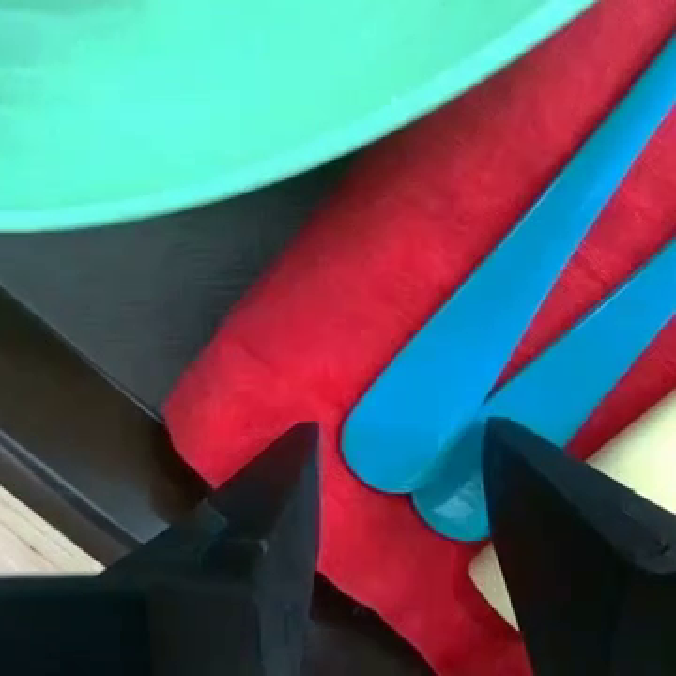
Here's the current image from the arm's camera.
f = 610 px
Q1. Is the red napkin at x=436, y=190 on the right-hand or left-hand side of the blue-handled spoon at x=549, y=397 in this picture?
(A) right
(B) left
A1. (B)

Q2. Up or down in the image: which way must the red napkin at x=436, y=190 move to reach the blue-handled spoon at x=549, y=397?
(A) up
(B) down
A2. (B)

